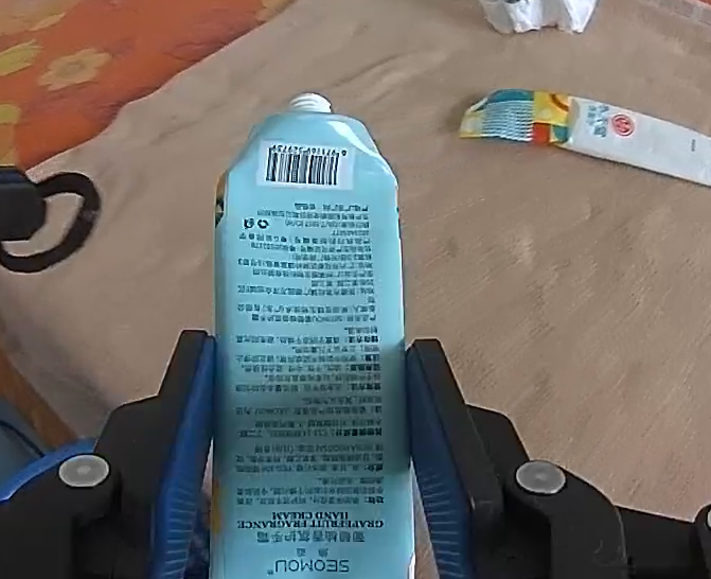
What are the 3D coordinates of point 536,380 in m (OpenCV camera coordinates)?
(0.082, 0.043, 0.287)

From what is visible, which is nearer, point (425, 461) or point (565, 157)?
point (425, 461)

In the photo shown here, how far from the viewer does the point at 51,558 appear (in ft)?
0.212

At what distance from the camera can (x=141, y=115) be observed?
43.1 centimetres

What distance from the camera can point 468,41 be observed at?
455 millimetres

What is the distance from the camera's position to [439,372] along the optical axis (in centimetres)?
10.9

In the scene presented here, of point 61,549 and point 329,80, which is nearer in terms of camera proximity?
point 61,549

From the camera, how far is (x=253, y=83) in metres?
0.445

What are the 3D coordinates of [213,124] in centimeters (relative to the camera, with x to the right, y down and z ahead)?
(-9.4, -10.8, 41.7)

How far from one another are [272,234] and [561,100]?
305 millimetres

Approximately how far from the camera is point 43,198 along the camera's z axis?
0.192 m

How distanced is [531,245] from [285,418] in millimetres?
249

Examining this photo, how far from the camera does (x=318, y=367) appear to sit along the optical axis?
0.380ft

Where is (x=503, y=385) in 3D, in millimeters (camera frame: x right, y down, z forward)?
(66, 44, 286)

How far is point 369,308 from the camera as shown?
12.1 centimetres

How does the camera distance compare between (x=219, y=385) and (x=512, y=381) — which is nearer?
(x=219, y=385)

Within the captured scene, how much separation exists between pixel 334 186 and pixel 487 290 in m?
0.207

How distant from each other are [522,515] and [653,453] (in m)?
0.215

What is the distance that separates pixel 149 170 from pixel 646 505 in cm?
33.4

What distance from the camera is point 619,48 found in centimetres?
44.2

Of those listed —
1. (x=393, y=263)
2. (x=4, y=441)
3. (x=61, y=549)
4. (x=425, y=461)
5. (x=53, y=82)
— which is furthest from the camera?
(x=4, y=441)

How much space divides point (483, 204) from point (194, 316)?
6.56 inches

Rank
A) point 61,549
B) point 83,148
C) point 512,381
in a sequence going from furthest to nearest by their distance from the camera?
point 83,148
point 512,381
point 61,549
